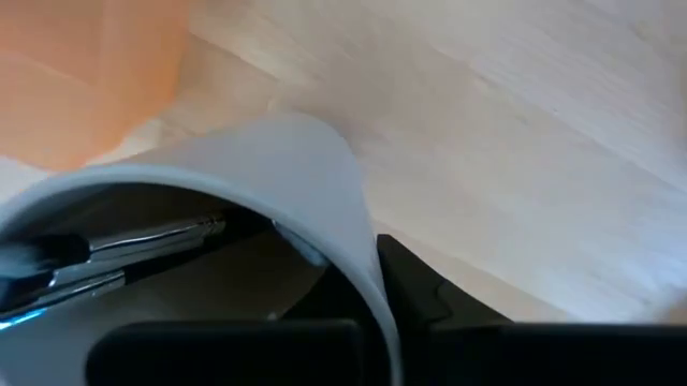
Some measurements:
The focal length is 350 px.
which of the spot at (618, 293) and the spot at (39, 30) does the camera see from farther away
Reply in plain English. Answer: The spot at (618, 293) is farther.
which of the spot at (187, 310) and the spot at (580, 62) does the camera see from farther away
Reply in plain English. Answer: The spot at (580, 62) is farther.
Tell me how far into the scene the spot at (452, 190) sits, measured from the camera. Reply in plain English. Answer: About 19.3 cm.
